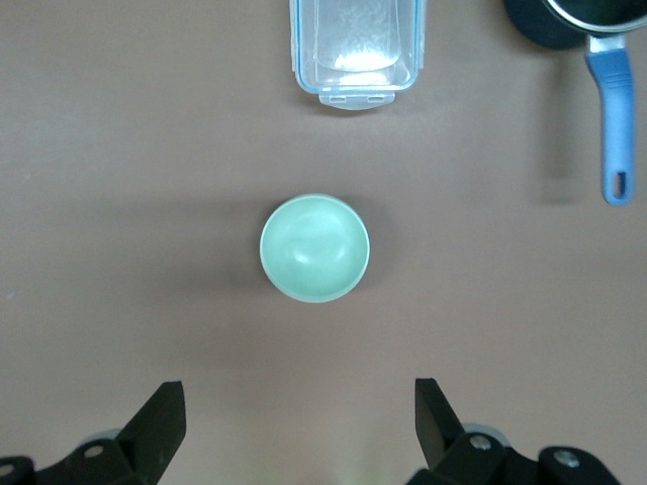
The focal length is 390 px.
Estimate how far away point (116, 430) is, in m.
0.575
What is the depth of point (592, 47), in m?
0.406
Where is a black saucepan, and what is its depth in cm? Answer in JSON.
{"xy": [581, 20], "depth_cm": 38.9}
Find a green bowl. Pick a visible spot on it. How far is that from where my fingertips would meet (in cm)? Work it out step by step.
Where the fingertips would meet: pixel (300, 386), depth: about 16.4 cm
Green bowl: pixel (314, 248), depth: about 51.7 cm
Ahead = object depth - fingertip depth = 51.7 - 16.4 = 35.3 cm
Right of the fingertips: about -0.4 cm
Down from the fingertips: about -5.5 cm
Straight-line distance = sqrt(ahead^2 + right^2 + down^2) = sqrt(35.3^2 + (-0.4)^2 + (-5.5)^2) = 35.7 cm
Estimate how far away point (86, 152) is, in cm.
50.5
